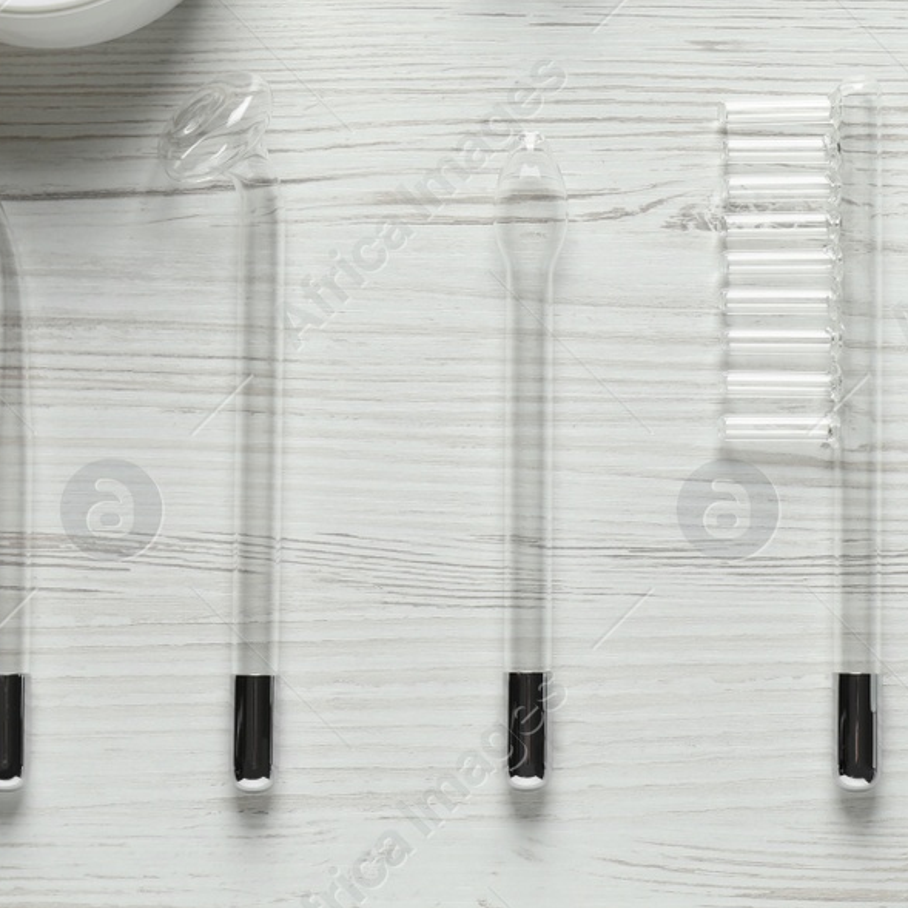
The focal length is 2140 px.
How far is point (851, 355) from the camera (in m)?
0.49
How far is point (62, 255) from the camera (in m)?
0.50
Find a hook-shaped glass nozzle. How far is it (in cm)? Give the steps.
Pixel: (259, 396)
Opposite edges: (230, 76), (264, 786)
Apparent span = sqrt((264 - 230)**2 + (786 - 76)**2) = 711 px
Real span ~ 16.4 cm
Depth = focal length * real span / apparent span = 2140 * 16.4 / 711 = 49.4 cm
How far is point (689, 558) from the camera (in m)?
0.49
